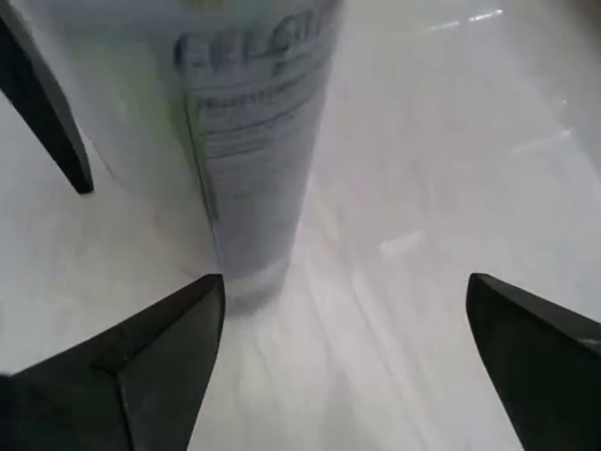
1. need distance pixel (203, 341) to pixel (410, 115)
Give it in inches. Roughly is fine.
8 inches
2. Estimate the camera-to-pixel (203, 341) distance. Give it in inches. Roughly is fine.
3 inches
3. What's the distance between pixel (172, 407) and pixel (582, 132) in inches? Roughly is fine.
12 inches
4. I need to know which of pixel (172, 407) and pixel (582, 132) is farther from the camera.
Pixel (582, 132)
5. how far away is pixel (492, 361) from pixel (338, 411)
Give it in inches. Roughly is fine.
4 inches
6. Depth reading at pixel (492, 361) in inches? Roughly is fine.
4 inches
